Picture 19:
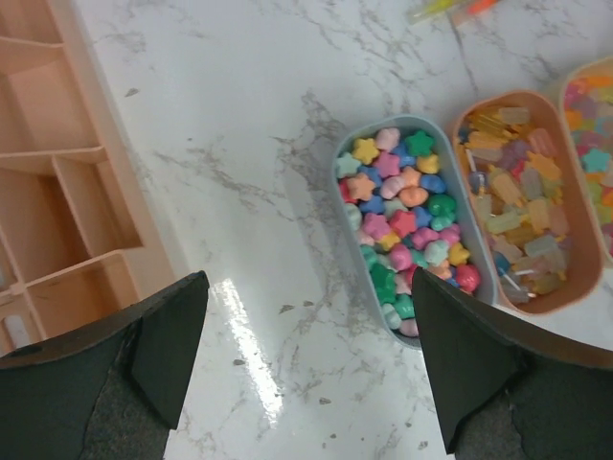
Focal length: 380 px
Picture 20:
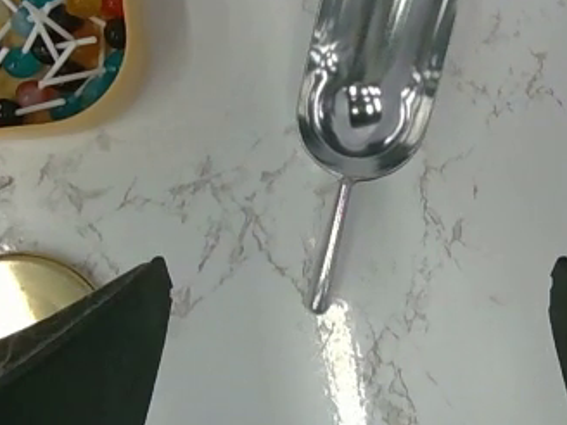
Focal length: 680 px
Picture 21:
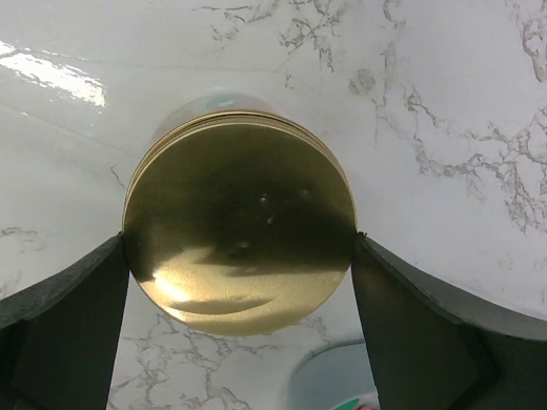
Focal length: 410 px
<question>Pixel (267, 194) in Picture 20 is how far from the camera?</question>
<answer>328 mm</answer>
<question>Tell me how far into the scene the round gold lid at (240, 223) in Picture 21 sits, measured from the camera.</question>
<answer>139 mm</answer>
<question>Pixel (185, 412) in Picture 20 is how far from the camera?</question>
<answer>329 mm</answer>
